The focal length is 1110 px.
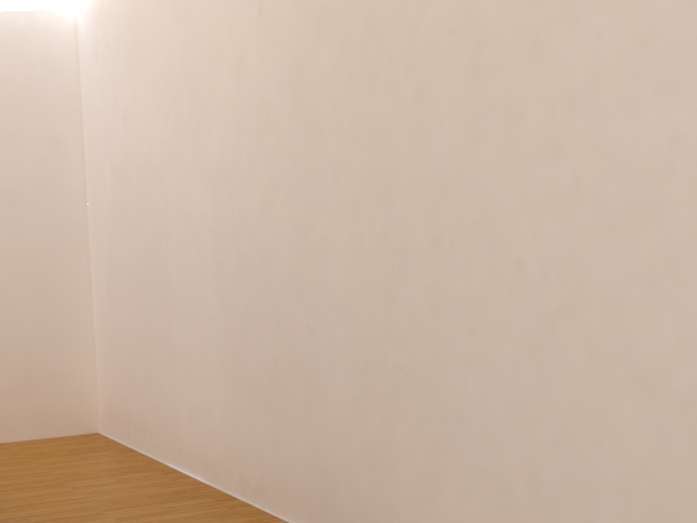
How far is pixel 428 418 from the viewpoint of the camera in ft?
13.0

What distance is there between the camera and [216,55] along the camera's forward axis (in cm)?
565

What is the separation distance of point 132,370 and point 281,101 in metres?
2.93

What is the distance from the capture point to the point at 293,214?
4.90 m

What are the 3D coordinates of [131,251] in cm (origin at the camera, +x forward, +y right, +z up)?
(716, -141, 7)

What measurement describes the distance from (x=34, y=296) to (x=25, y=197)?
71 centimetres

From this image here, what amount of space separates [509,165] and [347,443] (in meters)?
1.56

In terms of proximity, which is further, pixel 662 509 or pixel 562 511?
pixel 562 511

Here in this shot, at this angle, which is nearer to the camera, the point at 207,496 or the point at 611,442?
the point at 611,442

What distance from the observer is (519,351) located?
3.46 metres

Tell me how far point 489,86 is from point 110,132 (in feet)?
14.5

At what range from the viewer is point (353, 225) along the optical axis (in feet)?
14.5

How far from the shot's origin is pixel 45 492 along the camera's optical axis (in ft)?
19.5

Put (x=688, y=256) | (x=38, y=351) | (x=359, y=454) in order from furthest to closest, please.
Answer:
1. (x=38, y=351)
2. (x=359, y=454)
3. (x=688, y=256)

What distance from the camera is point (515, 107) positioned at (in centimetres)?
344

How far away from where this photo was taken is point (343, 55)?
14.5 feet

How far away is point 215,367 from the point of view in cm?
587

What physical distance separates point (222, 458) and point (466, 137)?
110 inches

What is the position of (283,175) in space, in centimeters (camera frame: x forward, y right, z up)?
(498, -29, 38)

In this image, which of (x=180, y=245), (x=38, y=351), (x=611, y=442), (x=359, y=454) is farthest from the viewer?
(x=38, y=351)

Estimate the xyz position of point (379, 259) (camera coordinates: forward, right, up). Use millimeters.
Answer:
(4228, 117, 8)

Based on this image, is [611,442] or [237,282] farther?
[237,282]

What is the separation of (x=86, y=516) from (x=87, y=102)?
3.60 m
